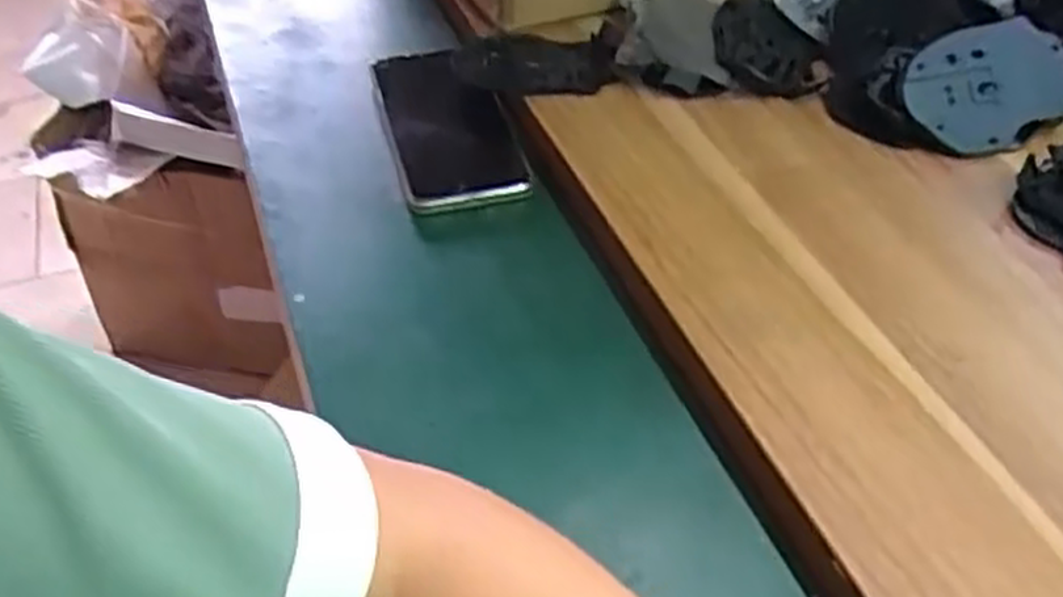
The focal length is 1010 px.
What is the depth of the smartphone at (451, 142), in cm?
64.9
